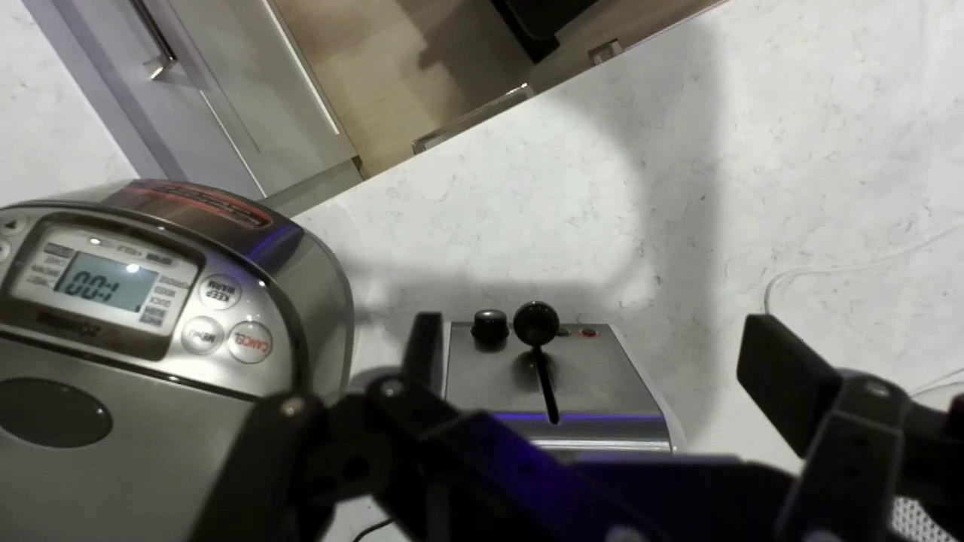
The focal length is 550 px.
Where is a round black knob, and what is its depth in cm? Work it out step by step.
Pixel: (537, 318)
Endpoints: (520, 307), (551, 339)
Span in pixels = sqrt((551 - 520)^2 + (339 - 307)^2) = 45 px
Real span: about 3.2 cm
Depth = focal length * real span / span in pixels = 550 * 3.2 / 45 = 39.1 cm
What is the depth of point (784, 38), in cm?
42.1
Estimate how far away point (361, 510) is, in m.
0.53
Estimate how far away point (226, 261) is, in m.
0.30
